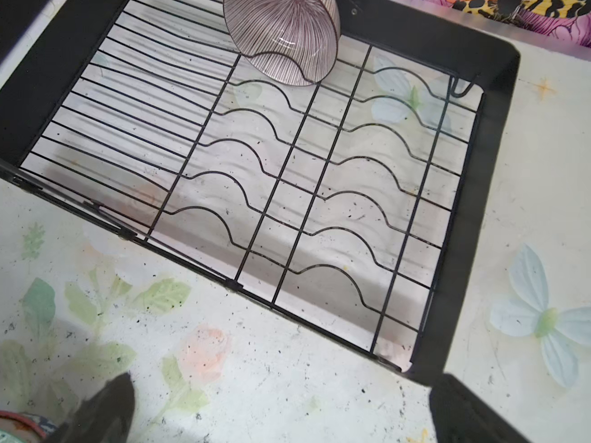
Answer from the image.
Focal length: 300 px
Q: In this photo, is the dish rack seen at x=314, y=194 on the right or the left side of the gripper?
A: right
Q: Picture-wise, does getting the pink-lined bowl seen at x=281, y=13 to the dish rack seen at x=314, y=194 require moving it down or up?
A: down
Q: Does a forward move of 70 cm leave the gripper's fingertips short of the pink-lined bowl seen at x=281, y=13? True or false?
A: false
